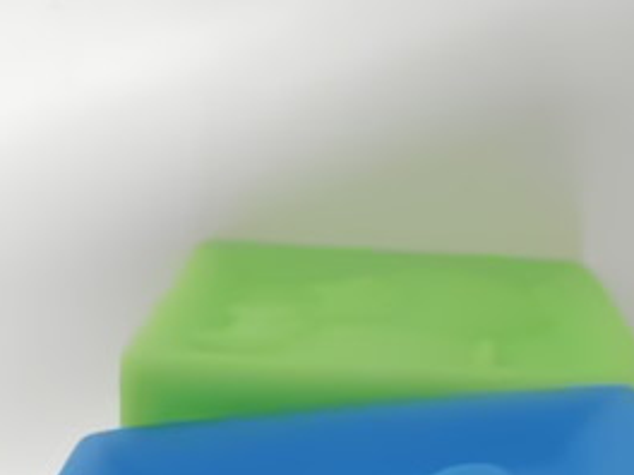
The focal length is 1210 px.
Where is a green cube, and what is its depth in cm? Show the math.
Position in the image: (267, 327)
Endpoints: (141, 334), (629, 327)
Apparent size = √((629 - 141)² + (334 - 327)²) = 488 px
Real size ≈ 5.5 cm
Distance from the camera = focal length · real size / apparent size = 1210 · 5.5 / 488 = 13.6 cm
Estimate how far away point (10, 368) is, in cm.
17.1
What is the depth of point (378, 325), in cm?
13.4
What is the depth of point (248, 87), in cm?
15.9
